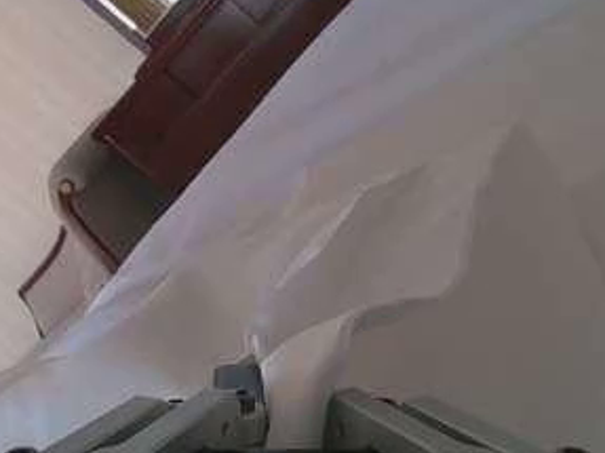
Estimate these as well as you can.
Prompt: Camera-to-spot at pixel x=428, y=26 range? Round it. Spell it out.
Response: Forty-three centimetres.

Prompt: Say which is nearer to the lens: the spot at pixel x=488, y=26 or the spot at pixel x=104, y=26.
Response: The spot at pixel x=488, y=26.

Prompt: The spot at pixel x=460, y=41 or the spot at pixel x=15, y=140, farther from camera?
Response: The spot at pixel x=15, y=140.

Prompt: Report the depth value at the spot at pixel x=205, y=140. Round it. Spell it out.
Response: Three hundred four centimetres.

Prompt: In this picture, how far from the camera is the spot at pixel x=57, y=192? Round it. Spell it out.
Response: Two hundred ninety-four centimetres.

